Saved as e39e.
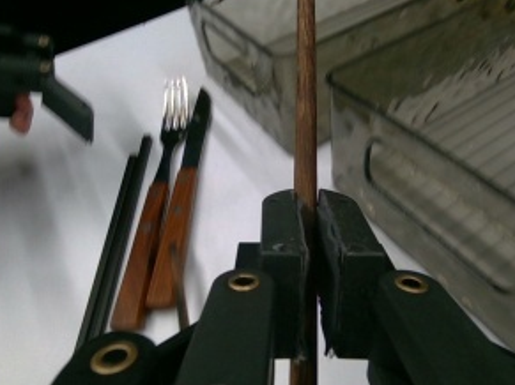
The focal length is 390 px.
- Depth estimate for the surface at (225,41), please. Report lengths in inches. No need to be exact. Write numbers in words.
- ten inches
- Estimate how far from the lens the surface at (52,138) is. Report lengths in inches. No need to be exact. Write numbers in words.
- thirteen inches
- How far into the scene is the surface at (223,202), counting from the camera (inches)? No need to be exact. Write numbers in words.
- ten inches
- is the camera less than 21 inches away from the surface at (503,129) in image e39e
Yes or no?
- yes
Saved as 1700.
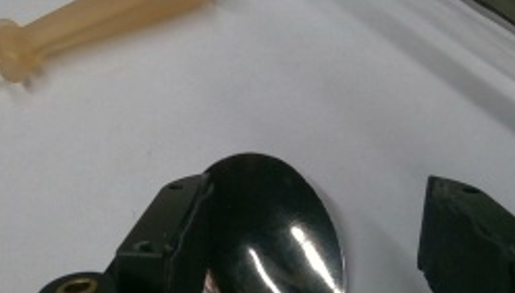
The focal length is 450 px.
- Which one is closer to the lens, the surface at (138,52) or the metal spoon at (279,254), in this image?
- the metal spoon at (279,254)
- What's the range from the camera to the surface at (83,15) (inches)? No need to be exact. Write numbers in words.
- six inches
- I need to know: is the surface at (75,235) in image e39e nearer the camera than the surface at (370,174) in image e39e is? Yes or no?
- no
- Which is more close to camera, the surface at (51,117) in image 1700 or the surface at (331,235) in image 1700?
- the surface at (331,235) in image 1700
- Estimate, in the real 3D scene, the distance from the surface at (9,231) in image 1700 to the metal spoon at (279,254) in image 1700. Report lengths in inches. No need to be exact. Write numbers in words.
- three inches
